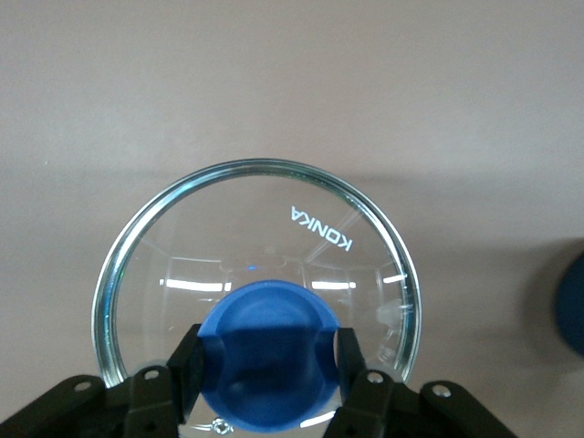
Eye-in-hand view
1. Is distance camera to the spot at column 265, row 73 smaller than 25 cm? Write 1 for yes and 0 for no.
0
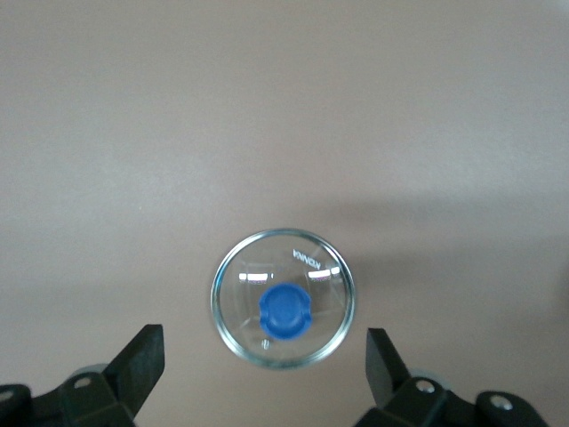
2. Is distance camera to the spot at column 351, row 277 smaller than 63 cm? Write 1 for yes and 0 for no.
1
